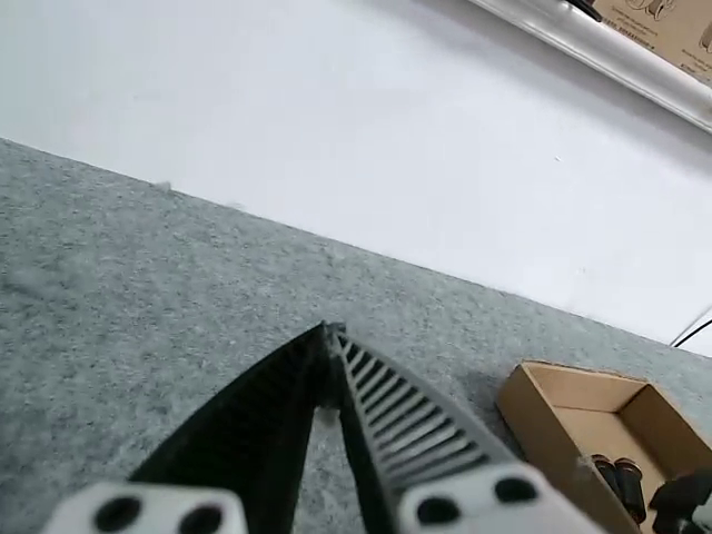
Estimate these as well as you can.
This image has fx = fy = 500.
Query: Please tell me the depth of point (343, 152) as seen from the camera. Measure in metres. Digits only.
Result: 0.458
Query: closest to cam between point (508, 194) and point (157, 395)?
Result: point (157, 395)
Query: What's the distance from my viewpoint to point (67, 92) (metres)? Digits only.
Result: 0.401
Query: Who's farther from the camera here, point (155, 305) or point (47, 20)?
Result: point (47, 20)
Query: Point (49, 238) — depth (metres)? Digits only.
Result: 0.323
